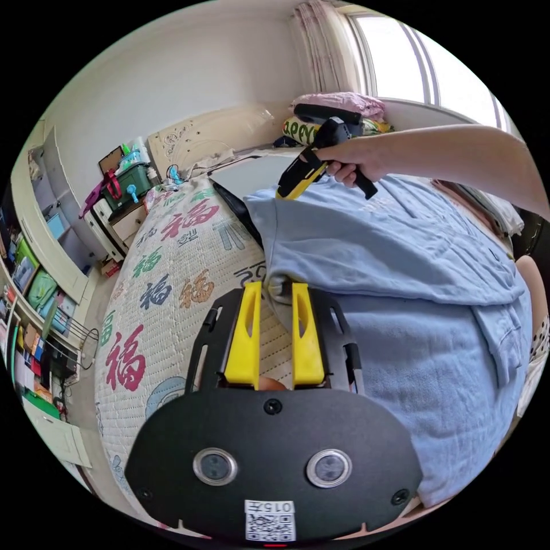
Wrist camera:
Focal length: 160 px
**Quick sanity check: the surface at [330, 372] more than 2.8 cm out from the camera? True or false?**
true

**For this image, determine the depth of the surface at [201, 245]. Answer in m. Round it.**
Close to 0.39 m.

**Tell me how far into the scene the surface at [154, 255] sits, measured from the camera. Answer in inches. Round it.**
17 in.

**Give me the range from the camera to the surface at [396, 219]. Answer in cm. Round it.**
30 cm.

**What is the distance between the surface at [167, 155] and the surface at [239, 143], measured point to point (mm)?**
955 mm

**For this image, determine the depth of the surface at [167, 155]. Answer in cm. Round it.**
It's about 134 cm away.

